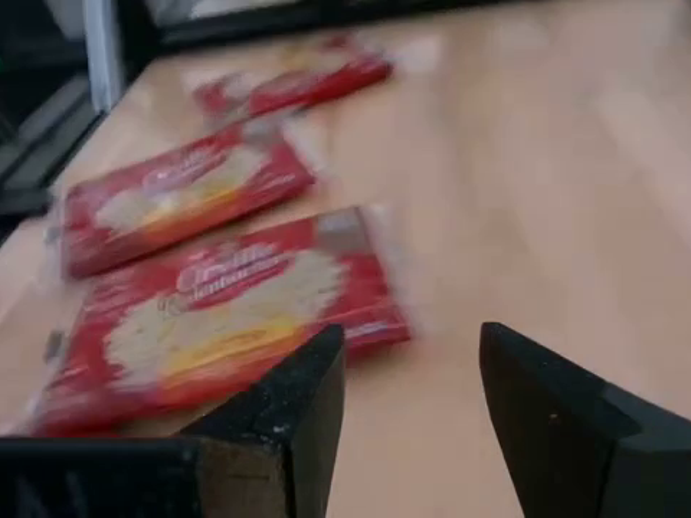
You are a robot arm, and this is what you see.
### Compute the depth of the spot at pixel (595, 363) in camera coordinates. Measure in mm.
183

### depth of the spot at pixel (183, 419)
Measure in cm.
20.7

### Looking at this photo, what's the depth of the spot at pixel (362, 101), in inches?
14.8

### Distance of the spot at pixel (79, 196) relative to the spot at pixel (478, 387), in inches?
11.9

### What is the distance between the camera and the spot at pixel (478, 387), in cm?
18.8

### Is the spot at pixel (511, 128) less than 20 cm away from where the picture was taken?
no

